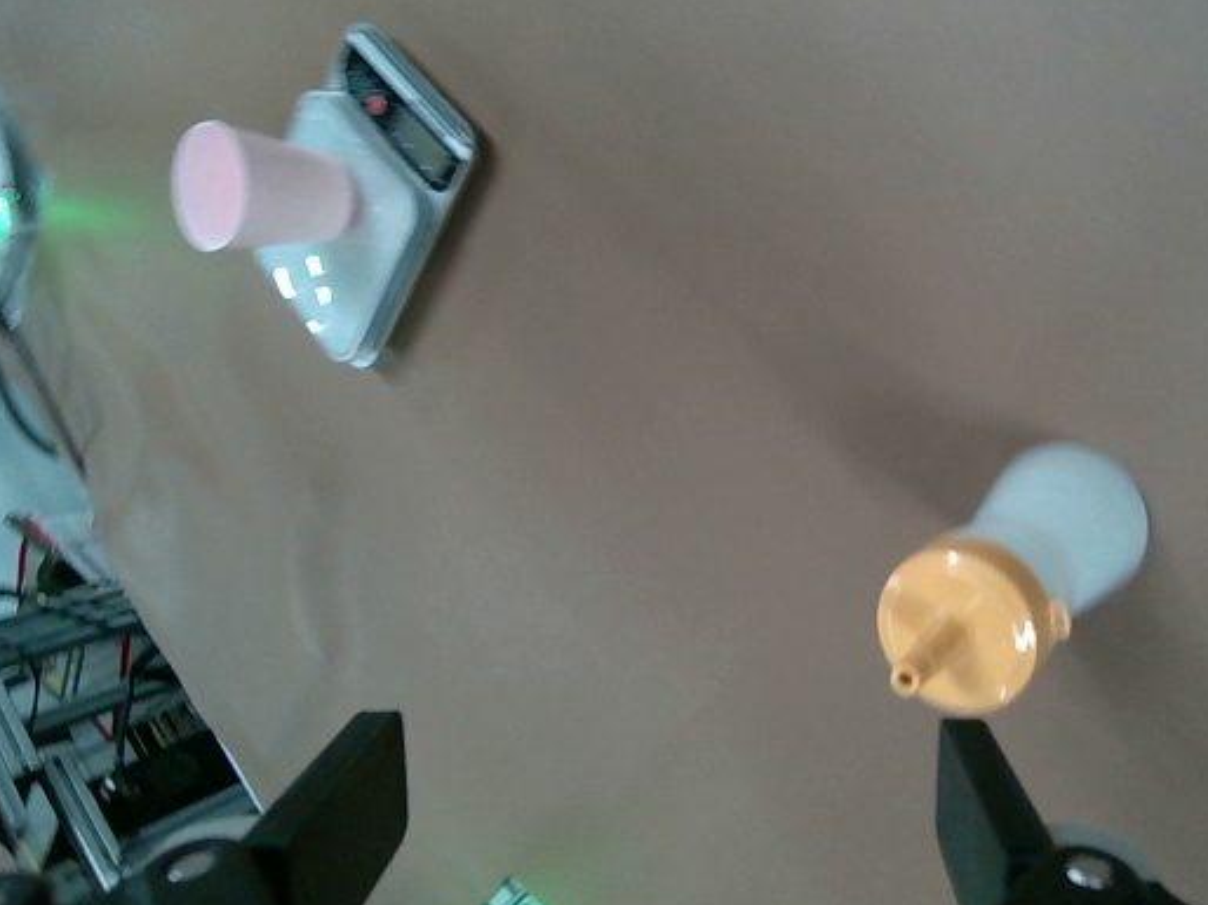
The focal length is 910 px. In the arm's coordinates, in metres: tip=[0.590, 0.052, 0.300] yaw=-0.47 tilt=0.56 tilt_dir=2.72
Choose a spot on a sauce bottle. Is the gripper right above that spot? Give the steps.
Sauce bottle: pixel (1025, 593)
Spot straight below the gripper: (1041, 466)
Error right in the picture ≈ 0.024 m
Error up in the picture ≈ -0.016 m
Picture right, in the arm's axes = (cos(yaw), sin(yaw)) = (cos(-0.47), sin(-0.47)) = (0.892, -0.453)
Picture up, in the arm's axes = (-sin(yaw), cos(yaw)) = (0.453, 0.892)
Move = error right × picture right + error up × picture up = 0.024 × (0.892, -0.453) + (-0.016) × (0.453, 0.892) = (0.014, -0.025) m
Target = tip + move = (0.590, 0.052) + (0.014, -0.025) = (0.604, 0.027) m
Length of the move = √(0.014² + (-0.025)²) = 0.029 m
Lined up (within 0.02 m)? 0.029 ≥ 0.02, so no
